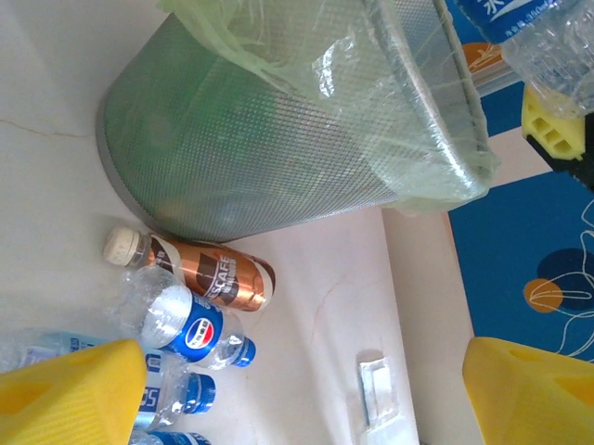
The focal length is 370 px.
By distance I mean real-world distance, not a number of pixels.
Q: Judging from the image, how far is point column 182, row 185 from point column 113, row 247?
A: 3.0 inches.
Q: Judging from the image, how far is point column 175, row 233 from point column 365, row 274?
A: 16.7 inches.
Q: Judging from the image, how far is point column 416, row 13 from point column 230, row 123?
A: 9.9 inches.
Q: What's the z-distance of point column 416, row 13 from the camera?
A: 14.3 inches.
Q: Is point column 182, row 185 set back farther from the camera than point column 230, row 123? (yes/no)
A: Yes.
Q: Point column 365, row 274 is how far from the camera?
A: 27.2 inches.
